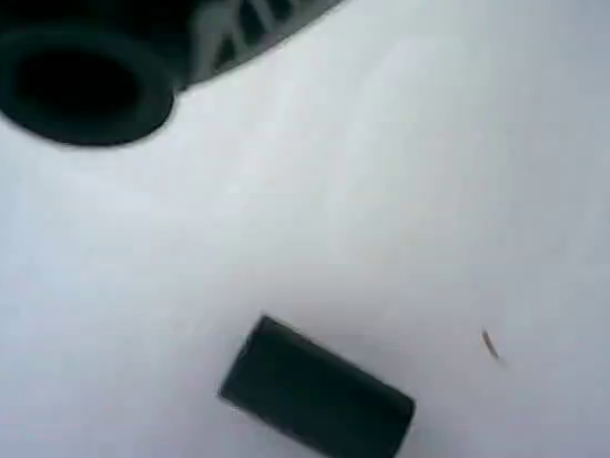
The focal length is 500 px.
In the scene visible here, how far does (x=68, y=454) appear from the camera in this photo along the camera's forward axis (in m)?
0.227

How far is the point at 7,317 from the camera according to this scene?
0.225 m

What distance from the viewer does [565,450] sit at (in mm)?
246

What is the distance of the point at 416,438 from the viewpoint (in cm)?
24.0

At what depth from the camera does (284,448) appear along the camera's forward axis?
0.234 metres

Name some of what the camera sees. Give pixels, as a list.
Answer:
- black sleeve [318, 399]
